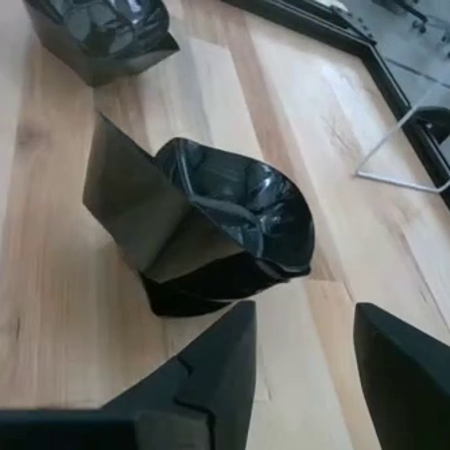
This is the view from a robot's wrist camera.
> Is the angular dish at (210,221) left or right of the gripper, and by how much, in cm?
3.0 centimetres to the left
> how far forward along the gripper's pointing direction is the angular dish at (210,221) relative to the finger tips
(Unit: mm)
56 millimetres
